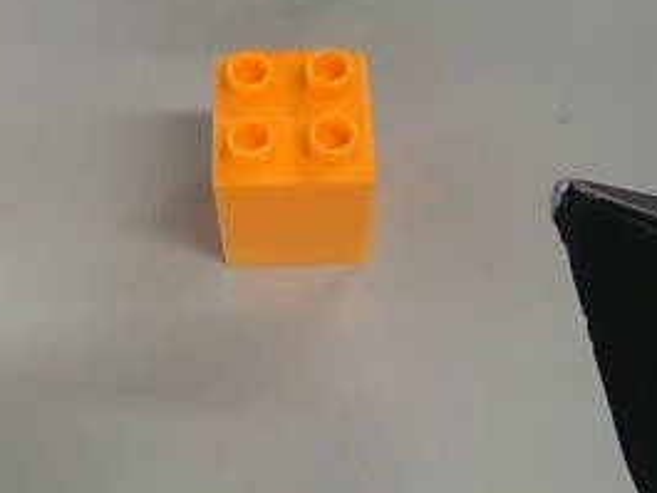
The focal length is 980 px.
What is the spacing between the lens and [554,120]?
0.750 feet

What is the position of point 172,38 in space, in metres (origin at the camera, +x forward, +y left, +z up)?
(0.237, 0.038, 0.051)

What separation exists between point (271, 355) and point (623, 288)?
114 millimetres

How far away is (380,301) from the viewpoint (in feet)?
0.69

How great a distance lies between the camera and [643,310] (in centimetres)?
9.4

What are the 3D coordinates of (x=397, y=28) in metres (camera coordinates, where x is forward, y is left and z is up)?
(0.239, -0.016, 0.053)

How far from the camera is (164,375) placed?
20.0 centimetres

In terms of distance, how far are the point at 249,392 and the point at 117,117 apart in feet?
0.24

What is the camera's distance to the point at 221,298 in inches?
8.22

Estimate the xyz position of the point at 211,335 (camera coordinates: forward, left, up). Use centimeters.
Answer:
(20.5, 2.5, -1.8)

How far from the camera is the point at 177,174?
0.725ft

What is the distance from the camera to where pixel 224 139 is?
18.9 centimetres

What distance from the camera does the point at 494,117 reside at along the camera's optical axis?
22.9cm

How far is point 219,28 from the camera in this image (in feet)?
0.78
